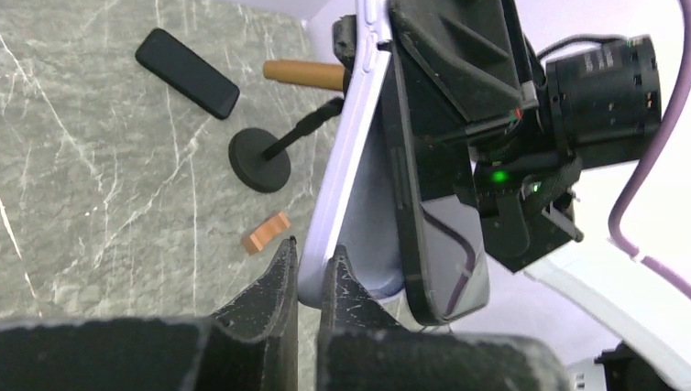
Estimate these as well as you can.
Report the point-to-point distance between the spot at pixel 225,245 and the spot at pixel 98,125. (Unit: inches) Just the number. 8.4
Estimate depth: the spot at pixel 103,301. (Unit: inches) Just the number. 15.9
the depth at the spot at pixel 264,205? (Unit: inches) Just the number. 23.9
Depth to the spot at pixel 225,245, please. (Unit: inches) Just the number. 20.9
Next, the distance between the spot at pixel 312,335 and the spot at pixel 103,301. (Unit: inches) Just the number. 11.4
